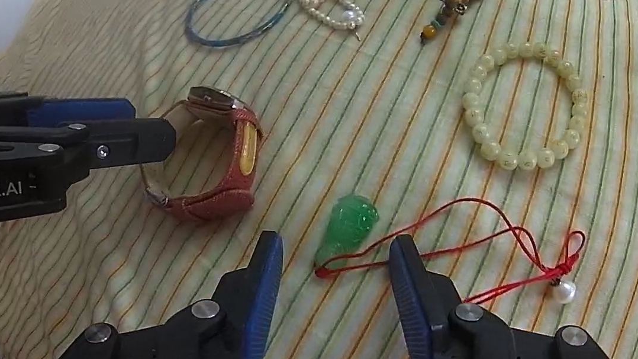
1. A person faces the camera. To push the green pendant toward the red-strapped watch, which way should they slide it, their left or right?
Right.
2. Which direction, right or left in the image, do you nudge the red-strapped watch to move it nearer the green pendant?
Right.
